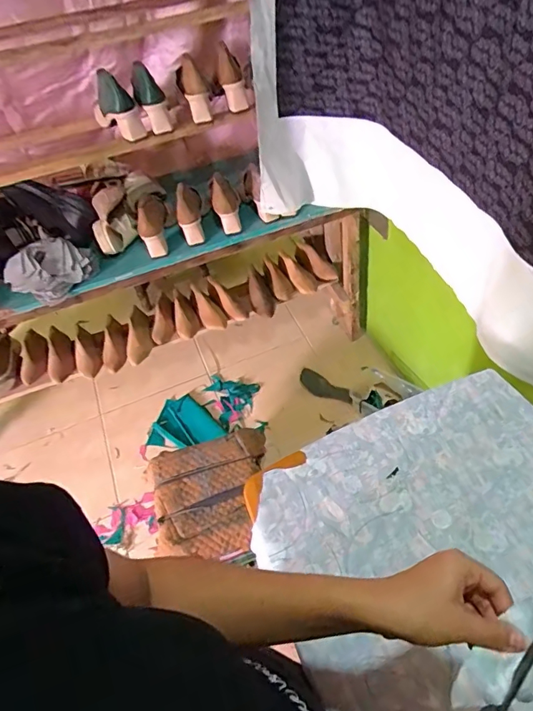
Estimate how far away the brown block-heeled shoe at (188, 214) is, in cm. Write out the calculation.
Opposite edges: (185, 184), (191, 246)
True size across the view: about 16.2 cm
Apparent size = sqrt((191 - 185)^2 + (246 - 184)^2) = 62 px
Focal length: about 460 px
Depth = focal length * true size / apparent size = 460 * 16.2 / 62 = 120.2 cm
